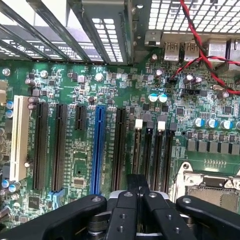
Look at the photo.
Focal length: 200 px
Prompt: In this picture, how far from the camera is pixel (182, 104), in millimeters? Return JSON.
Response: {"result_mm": 195}

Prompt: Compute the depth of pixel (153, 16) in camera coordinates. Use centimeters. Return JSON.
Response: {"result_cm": 13.8}

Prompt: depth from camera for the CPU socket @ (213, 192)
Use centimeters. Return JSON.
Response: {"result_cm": 19.2}

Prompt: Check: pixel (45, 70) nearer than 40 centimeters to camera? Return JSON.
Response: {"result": true}

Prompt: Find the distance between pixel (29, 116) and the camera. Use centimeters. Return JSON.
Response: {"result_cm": 20.5}

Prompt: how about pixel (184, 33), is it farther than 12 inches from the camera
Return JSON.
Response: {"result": false}

